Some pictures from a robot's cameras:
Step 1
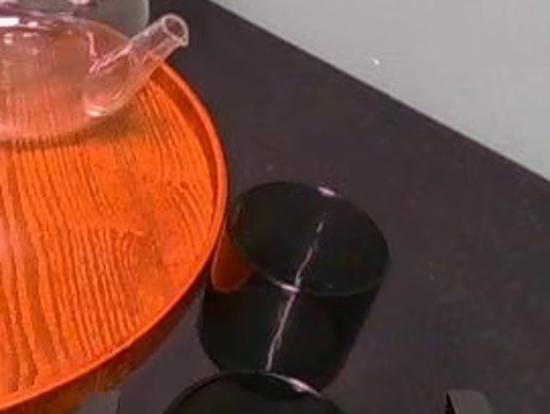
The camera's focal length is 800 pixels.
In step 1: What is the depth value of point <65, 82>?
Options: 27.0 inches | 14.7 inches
14.7 inches
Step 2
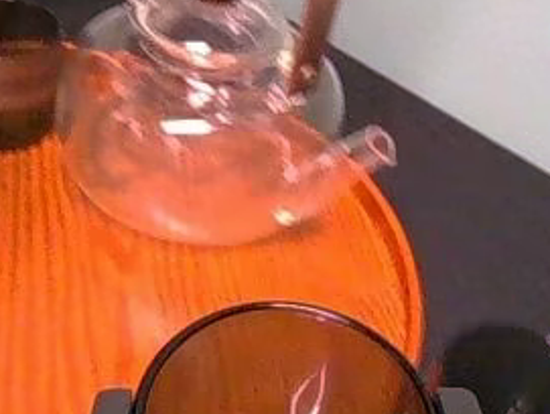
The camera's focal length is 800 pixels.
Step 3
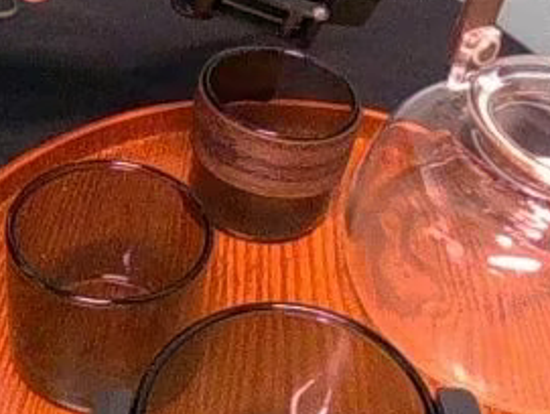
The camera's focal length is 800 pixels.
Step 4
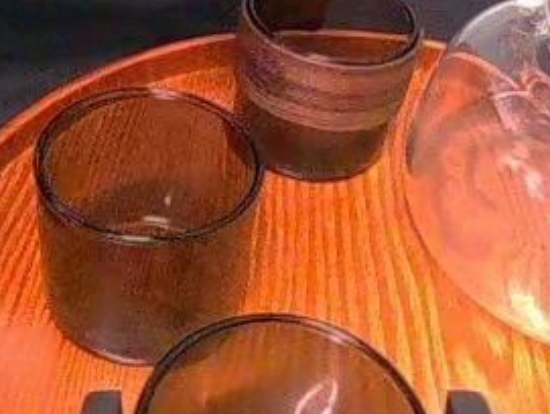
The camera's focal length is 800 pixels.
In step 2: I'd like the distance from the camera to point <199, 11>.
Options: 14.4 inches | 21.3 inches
14.4 inches
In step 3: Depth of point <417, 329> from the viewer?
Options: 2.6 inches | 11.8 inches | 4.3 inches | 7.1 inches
11.8 inches
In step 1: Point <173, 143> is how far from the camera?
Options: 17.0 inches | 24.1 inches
17.0 inches
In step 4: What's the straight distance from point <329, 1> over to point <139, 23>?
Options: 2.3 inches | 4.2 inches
4.2 inches
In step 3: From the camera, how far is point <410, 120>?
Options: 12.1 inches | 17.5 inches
12.1 inches
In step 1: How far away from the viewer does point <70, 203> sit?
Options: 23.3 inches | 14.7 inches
14.7 inches
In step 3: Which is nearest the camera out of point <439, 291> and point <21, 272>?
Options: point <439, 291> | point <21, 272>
point <21, 272>
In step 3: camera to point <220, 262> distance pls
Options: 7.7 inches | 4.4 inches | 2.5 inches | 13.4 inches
13.4 inches
